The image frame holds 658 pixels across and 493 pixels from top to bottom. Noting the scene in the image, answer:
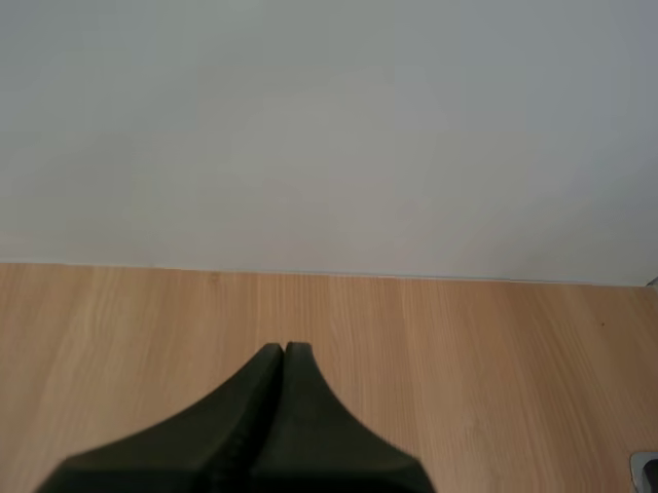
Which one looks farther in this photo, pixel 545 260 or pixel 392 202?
pixel 545 260

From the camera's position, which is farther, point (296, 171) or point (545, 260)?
point (545, 260)

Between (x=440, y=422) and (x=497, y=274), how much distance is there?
7.49 inches

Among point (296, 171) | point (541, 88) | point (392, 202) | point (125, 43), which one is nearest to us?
point (125, 43)

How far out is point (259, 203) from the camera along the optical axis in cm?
36.3

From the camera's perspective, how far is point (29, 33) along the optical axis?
235mm

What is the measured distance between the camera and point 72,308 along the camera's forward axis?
412 millimetres

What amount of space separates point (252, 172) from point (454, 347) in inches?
10.95

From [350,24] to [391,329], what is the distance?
301mm

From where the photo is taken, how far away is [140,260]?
0.439m

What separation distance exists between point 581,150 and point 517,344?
0.715 ft

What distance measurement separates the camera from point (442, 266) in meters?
0.458

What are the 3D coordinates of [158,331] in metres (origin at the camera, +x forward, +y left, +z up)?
(0.408, 0.177, -0.083)

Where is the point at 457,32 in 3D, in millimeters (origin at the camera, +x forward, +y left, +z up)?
(240, -76, 133)

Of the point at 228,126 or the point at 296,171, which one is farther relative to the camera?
the point at 296,171

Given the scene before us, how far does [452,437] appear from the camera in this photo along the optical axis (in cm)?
37.4

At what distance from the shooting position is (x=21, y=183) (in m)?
0.337

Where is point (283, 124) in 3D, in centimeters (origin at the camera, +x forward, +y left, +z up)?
(29.3, 3.6, 9.3)

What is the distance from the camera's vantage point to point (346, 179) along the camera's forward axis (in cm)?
34.1

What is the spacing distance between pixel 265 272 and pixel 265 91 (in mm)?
234

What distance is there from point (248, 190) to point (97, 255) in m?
0.206

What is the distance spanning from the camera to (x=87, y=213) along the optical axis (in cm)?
37.2

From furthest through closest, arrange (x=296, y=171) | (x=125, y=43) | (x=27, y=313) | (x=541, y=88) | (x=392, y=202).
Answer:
(x=27, y=313) > (x=392, y=202) > (x=296, y=171) > (x=541, y=88) > (x=125, y=43)
